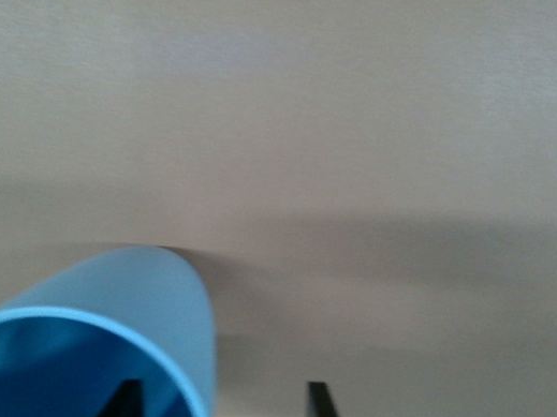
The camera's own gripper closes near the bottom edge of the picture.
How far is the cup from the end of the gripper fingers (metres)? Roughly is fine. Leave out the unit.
0.07
